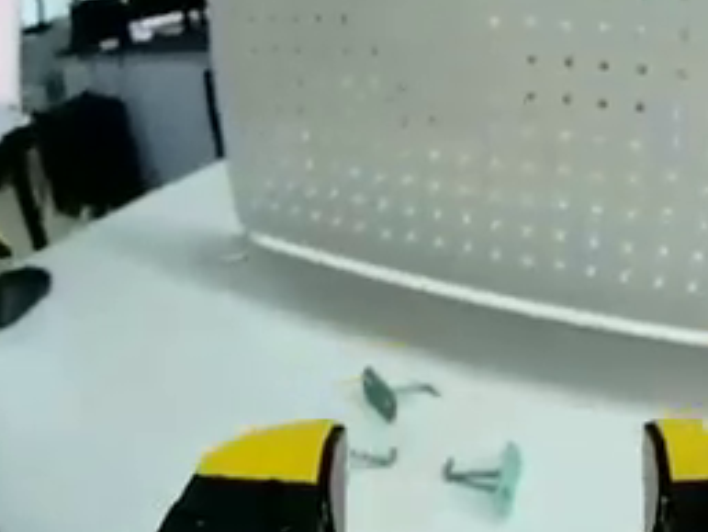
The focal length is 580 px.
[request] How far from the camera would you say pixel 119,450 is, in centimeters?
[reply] 36.9
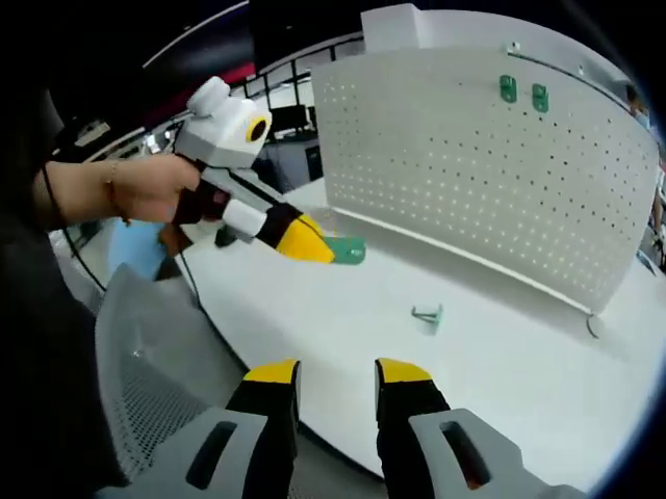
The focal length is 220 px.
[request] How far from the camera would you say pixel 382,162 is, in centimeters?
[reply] 39.9
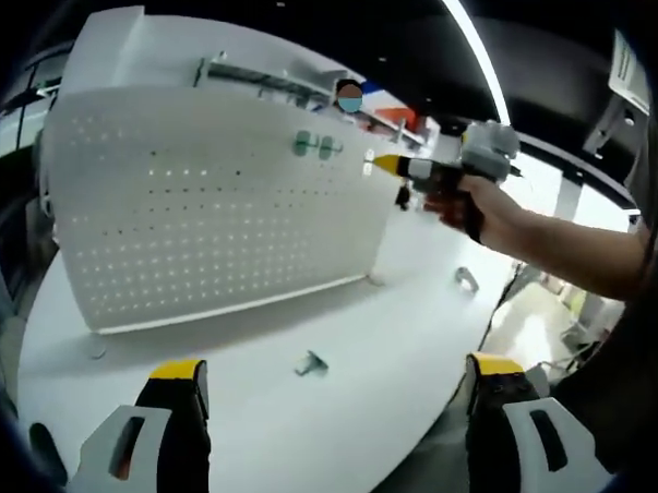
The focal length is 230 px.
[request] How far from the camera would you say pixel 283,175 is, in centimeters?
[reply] 36.3
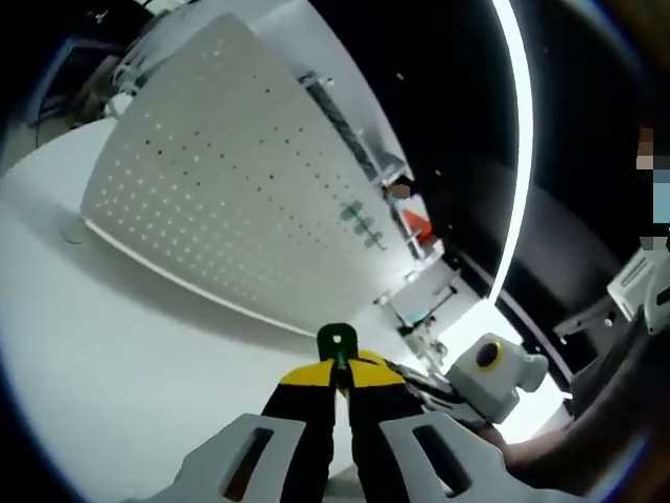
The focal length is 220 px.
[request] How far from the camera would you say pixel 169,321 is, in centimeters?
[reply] 26.6
